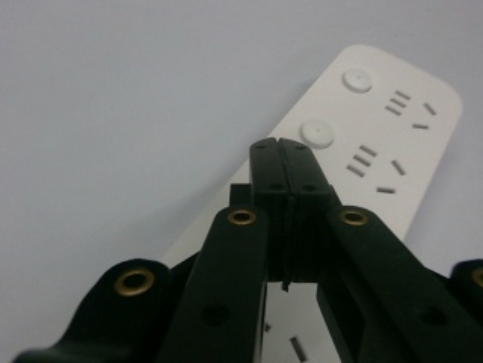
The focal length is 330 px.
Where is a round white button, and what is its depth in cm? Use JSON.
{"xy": [316, 133], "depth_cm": 14.6}
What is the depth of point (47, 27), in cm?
21.4
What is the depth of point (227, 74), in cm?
20.5
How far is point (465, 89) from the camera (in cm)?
21.6
